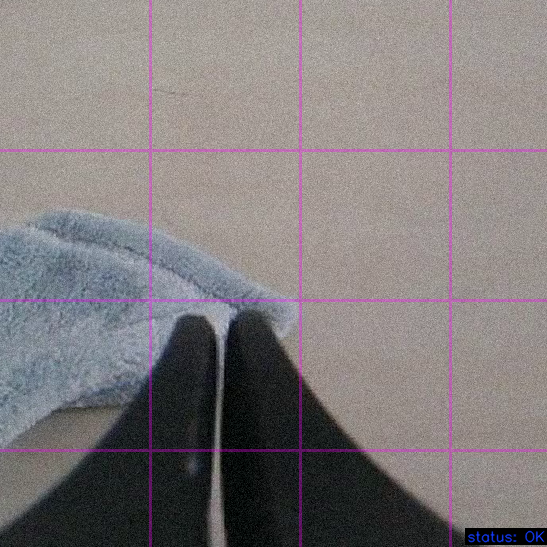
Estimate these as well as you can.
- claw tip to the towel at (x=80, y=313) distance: 209 mm
